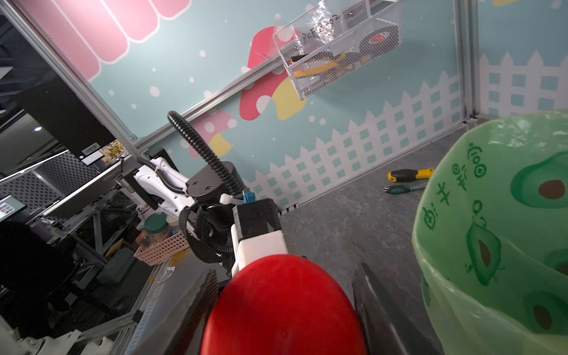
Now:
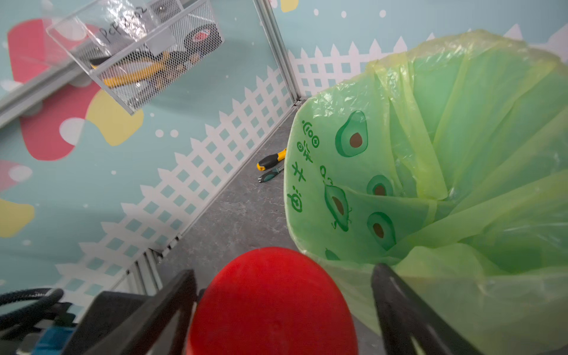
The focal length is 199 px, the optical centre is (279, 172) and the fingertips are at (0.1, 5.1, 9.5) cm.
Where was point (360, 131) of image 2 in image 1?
[565, 180]
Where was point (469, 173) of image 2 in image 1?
out of view
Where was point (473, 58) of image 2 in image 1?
out of view
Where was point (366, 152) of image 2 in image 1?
[563, 211]
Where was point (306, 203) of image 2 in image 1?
[440, 227]
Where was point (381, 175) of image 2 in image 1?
out of view
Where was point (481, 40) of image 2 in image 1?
out of view
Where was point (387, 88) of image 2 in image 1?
out of view
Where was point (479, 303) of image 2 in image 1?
out of view
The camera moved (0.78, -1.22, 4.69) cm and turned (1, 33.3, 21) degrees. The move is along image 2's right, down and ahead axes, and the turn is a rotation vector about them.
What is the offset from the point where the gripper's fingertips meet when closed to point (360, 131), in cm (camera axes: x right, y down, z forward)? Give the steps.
In image 1: (565, 180)
Lens distortion: small
Without the rotation = (565, 180) rotated by (-1, -33.3, -21) degrees = (352, 132)
Parallax in x = 352 - 360 = -8 px, too small to triangulate
Depth by eye ≈ 26.0 cm
Right of the camera ≈ 10.6 cm
Down from the camera ≈ -5.0 cm
Offset = (right, down, depth) - fingertips = (10.6, -5.0, 26.0) - (0.1, 5.1, 9.5) = (10.5, -10.1, 16.5) cm
Would closing now pinch that exact spot? no
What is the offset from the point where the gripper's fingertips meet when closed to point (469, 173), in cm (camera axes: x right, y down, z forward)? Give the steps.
In image 1: out of view, so can't triangulate
Depth by eye ≈ 23.4 cm
Right of the camera = (x - centre x) × depth / focal length = (469 - 279) × 23.4 / 199 = 22.3 cm
Down from the camera = (y - centre y) × depth / focal length = (173 - 172) × 23.4 / 199 = 0.1 cm
Offset = (right, down, depth) - fingertips = (22.3, 0.1, 23.4) - (0.1, 5.1, 9.5) = (22.2, -5.0, 13.9) cm
Would closing now pinch that exact spot? no
